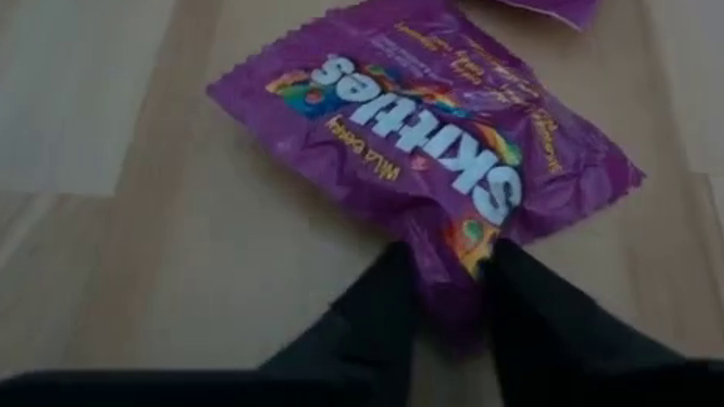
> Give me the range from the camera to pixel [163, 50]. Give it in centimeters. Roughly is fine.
13 cm
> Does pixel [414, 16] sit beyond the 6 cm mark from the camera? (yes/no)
yes
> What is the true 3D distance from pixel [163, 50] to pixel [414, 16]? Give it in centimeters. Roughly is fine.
7 cm
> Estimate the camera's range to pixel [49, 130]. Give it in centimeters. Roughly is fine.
13 cm
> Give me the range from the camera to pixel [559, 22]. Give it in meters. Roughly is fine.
0.13 m
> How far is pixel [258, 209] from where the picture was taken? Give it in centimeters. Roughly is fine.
11 cm
